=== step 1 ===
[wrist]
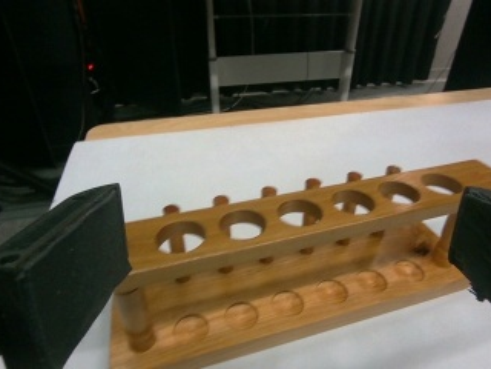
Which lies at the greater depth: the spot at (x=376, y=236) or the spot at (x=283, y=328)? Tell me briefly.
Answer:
That would be the spot at (x=376, y=236).
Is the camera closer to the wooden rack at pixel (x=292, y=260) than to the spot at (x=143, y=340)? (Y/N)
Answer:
N.
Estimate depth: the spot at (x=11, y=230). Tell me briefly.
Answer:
Depth: 123.1 cm.
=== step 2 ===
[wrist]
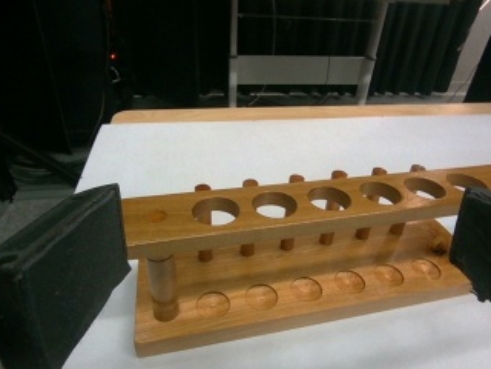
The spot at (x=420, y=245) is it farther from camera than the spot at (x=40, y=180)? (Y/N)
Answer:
N.
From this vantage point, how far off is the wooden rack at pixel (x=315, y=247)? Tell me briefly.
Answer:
It's about 24.4 cm away.
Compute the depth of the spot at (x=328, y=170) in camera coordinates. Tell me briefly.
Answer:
It's roughly 36.5 cm from the lens.
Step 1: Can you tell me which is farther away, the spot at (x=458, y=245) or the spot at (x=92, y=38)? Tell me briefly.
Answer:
The spot at (x=92, y=38) is further.
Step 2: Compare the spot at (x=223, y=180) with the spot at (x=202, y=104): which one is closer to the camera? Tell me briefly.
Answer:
Looks like the spot at (x=223, y=180).
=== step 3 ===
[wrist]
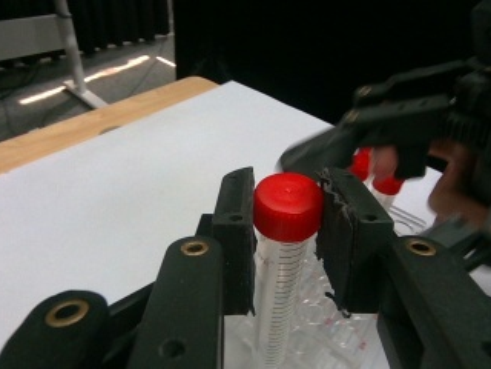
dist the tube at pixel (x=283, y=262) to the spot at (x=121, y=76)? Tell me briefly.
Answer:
That's roughly 213.3 cm.
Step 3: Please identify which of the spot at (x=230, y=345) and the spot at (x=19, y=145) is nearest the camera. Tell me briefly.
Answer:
The spot at (x=230, y=345) sits closer.
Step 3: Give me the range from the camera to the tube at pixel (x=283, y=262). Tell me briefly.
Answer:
The tube at pixel (x=283, y=262) sits about 9.6 cm away.
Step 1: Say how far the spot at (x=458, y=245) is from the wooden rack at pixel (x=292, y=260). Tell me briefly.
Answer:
~15.9 cm
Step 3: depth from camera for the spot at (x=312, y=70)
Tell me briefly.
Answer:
Approximately 115.5 cm.
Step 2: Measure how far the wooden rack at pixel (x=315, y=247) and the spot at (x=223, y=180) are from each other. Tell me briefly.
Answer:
The distance is about 12.9 cm.
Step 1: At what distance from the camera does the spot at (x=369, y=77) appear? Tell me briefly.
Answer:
Depth: 239.8 cm.
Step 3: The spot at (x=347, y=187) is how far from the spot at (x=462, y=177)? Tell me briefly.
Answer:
It comes to 13.2 cm.
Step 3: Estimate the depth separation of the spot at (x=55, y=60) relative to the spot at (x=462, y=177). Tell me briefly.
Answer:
By about 186.8 cm.
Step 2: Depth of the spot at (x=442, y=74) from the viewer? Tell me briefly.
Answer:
The camera is 240.8 cm from the spot at (x=442, y=74).
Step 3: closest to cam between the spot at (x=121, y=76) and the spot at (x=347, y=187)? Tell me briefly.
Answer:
The closer one is the spot at (x=347, y=187).
